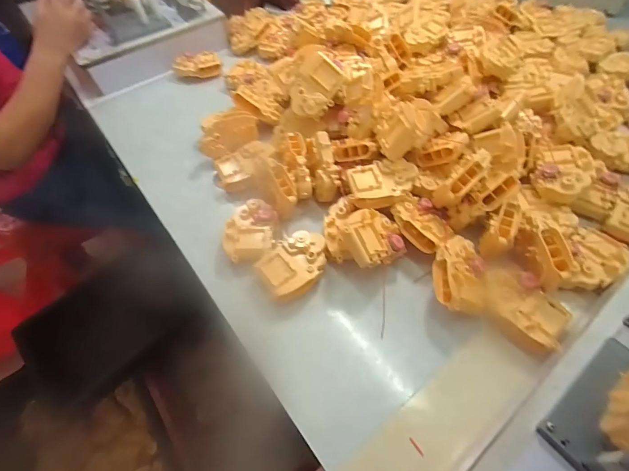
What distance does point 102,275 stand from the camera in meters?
1.046

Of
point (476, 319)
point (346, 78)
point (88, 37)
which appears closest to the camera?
point (476, 319)

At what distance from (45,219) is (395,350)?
37.71 inches

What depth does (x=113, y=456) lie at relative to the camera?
3.161ft

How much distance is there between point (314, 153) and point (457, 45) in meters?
0.388

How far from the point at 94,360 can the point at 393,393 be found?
3.267 feet

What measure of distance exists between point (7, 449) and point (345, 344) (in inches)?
41.85

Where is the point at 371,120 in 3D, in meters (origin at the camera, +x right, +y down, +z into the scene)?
(0.086, -0.172, 0.501)

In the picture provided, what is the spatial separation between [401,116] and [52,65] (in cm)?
68.3

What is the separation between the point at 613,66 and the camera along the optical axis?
621mm

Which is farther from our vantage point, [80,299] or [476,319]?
[80,299]

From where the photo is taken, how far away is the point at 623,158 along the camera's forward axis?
0.491m

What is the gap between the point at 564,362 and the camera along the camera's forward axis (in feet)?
1.024

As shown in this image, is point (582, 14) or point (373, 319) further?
point (582, 14)

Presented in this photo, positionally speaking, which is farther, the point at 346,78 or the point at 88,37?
the point at 88,37

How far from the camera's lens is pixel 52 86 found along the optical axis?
0.690m

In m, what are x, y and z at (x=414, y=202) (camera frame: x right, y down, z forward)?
(0.140, -0.046, 0.463)

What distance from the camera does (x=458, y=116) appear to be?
528 millimetres

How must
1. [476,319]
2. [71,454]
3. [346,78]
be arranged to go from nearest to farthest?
[476,319]
[346,78]
[71,454]

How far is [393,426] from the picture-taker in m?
0.355

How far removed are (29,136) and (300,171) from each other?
59.6 cm

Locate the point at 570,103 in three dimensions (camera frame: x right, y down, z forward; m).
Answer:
(0.387, -0.198, 0.496)

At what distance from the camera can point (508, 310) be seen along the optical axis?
37.8 cm
